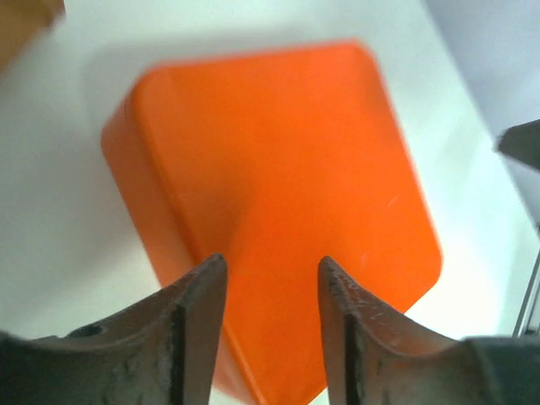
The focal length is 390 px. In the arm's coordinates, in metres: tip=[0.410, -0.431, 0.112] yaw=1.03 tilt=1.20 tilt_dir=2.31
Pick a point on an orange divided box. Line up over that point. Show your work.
Orange divided box: at (252, 141)
Going straight down, the gripper lands at: (177, 273)
Offset right in the image ~ 0.008 m
Offset up in the image ~ 0.062 m
Image right, in the arm's axes = (cos(yaw), sin(yaw)) = (cos(1.03), sin(1.03)) = (0.515, 0.857)
Image up, in the arm's axes = (-sin(yaw), cos(yaw)) = (-0.857, 0.515)
Move = offset right * image right + offset up * image up = 0.008 * (0.515, 0.857) + 0.062 * (-0.857, 0.515) = (-0.049, 0.039) m
Target = tip + move = (0.410, -0.431) + (-0.049, 0.039) = (0.361, -0.392) m
Distance to move = sqrt((-0.049)**2 + 0.039**2) = 0.063 m
Lined up already (within 0.02 m)? 0.063 >= 0.02, so no
